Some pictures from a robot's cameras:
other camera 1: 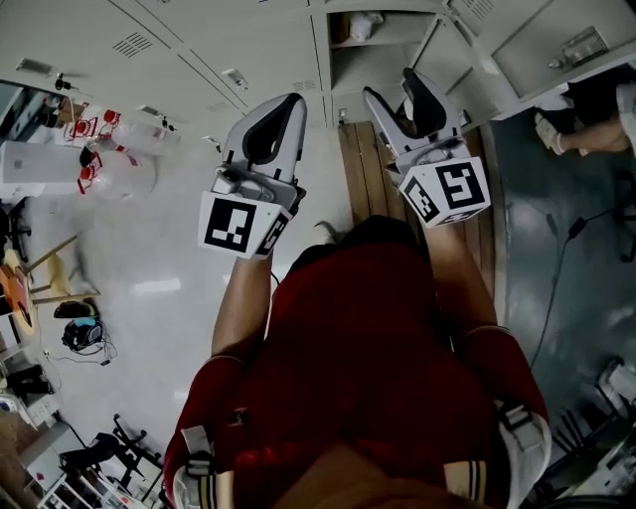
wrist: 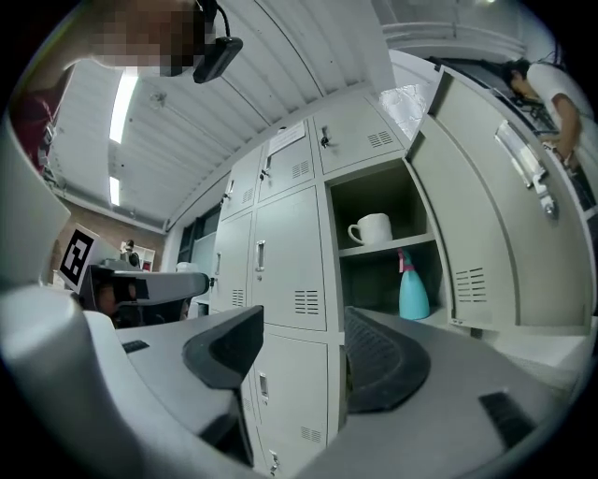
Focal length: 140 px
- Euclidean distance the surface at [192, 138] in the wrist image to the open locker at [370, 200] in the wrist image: 245 cm
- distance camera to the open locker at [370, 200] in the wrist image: 50 cm
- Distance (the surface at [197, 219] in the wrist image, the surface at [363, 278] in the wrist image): 386 cm
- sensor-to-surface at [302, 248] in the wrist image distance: 40 cm
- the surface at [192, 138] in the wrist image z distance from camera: 149 cm
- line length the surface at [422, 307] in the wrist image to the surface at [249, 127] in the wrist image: 228 cm
